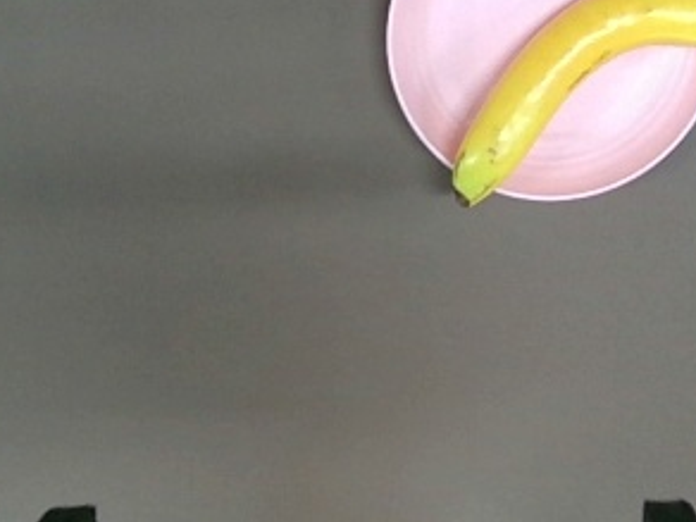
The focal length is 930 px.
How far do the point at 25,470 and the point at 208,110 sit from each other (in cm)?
30.4

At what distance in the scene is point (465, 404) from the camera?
0.647 m

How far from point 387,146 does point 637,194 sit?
6.46 inches

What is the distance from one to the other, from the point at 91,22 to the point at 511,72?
0.257 metres

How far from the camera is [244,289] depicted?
62.8cm

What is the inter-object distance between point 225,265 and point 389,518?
0.225 metres

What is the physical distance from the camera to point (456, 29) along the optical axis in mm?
542

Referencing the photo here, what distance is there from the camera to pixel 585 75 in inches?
20.26

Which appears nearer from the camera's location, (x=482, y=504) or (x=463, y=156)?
(x=463, y=156)

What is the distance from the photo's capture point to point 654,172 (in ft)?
1.880

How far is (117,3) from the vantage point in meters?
0.562

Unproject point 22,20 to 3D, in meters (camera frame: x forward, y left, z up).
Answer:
(0.571, 0.198, 0.148)

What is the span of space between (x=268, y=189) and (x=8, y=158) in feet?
0.547

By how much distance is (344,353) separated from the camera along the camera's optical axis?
2.099 feet

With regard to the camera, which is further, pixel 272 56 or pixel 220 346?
pixel 220 346

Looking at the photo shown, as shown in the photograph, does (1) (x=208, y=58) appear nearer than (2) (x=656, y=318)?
Yes

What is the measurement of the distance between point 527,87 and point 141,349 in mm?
320

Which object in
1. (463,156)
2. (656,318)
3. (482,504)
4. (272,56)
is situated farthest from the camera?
(482,504)

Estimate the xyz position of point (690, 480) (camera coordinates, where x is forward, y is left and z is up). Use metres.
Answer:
(0.657, -0.246, -0.157)

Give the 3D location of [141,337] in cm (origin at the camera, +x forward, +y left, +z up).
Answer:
(64.7, 13.8, -5.0)

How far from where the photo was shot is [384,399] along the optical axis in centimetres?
65.1

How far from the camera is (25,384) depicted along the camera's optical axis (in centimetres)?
66.9

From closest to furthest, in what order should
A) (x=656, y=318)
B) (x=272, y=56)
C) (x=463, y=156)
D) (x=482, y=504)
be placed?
1. (x=463, y=156)
2. (x=272, y=56)
3. (x=656, y=318)
4. (x=482, y=504)
